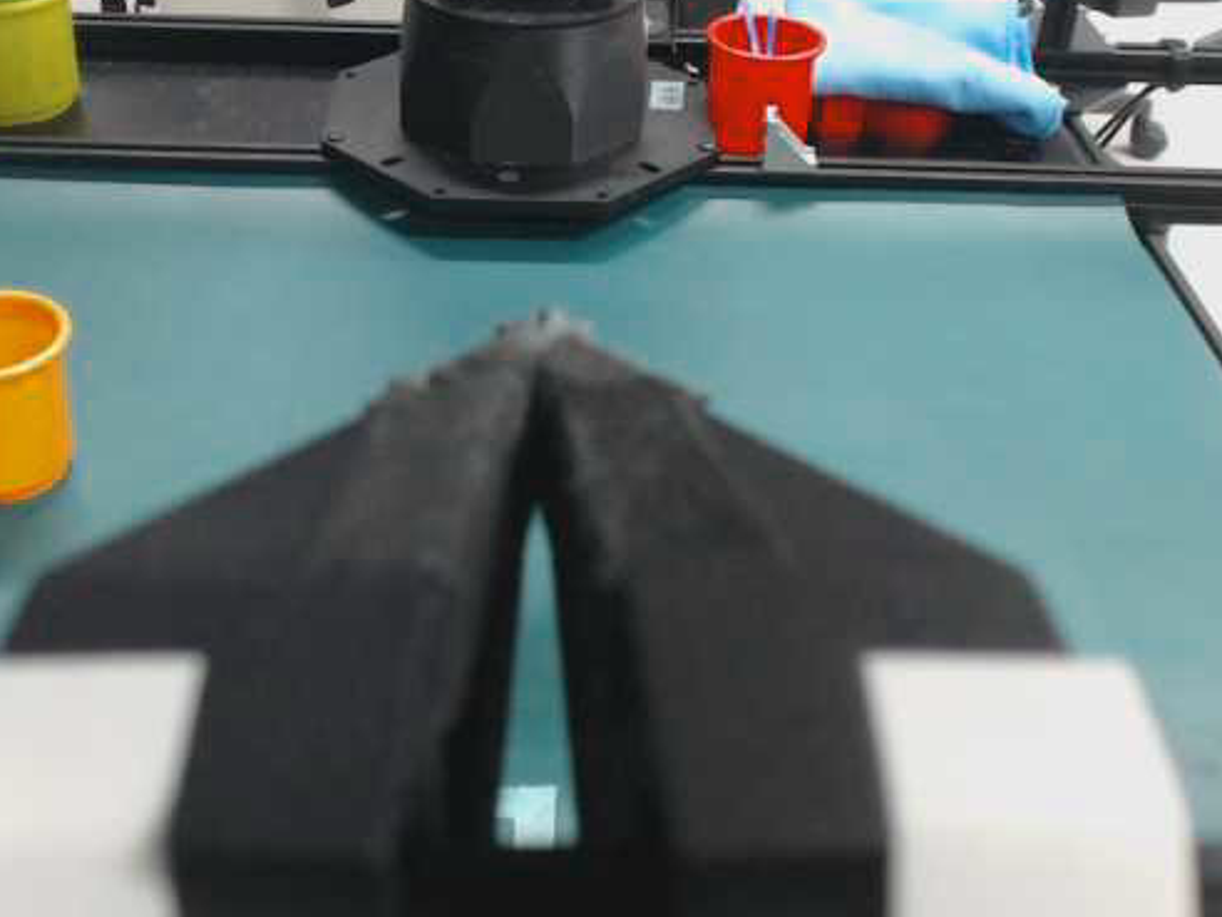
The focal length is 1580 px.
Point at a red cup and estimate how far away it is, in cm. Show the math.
Pixel: (766, 80)
Edge pixels: (709, 85), (813, 85)
Apparent size = 813 − 709 = 104 px
Physical size ≈ 5.5 cm
Depth = focal length × physical size / apparent size = 1580 × 5.5 / 104 = 83.6 cm
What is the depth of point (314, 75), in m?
0.953
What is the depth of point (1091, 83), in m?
1.000
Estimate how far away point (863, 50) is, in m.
0.874
